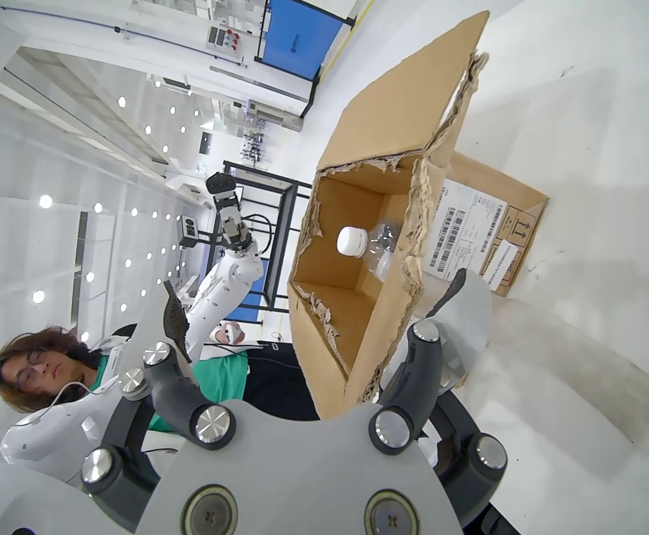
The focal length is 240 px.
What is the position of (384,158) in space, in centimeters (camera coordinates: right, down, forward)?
(8.2, -11.1, 25.8)

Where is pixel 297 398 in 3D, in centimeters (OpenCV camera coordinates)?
(-3.1, 45.7, 81.4)

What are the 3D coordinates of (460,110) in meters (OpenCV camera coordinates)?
(0.115, -0.113, 0.172)

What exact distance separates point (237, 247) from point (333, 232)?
0.224m

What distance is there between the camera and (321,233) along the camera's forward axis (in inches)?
18.65

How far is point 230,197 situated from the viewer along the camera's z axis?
1.697ft

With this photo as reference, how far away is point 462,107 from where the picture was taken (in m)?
0.172

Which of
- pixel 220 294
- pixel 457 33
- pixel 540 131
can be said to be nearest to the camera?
pixel 457 33

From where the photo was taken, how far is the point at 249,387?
0.806m

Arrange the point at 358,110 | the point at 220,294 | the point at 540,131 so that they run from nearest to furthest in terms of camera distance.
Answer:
the point at 540,131 → the point at 358,110 → the point at 220,294

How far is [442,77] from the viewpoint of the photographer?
0.610 feet

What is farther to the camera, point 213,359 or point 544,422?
point 213,359

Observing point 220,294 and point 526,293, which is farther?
point 220,294

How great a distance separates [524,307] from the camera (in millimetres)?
245

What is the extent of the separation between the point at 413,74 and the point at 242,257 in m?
0.478

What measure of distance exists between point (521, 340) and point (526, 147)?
22.0 centimetres

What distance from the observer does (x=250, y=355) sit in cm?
87.5

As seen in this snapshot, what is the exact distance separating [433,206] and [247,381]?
825 millimetres

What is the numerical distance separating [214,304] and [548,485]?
2.058ft

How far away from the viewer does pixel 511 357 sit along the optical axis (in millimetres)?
249

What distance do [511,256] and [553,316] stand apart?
0.233 ft

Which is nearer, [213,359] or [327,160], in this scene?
[327,160]

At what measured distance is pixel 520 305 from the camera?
0.249 m
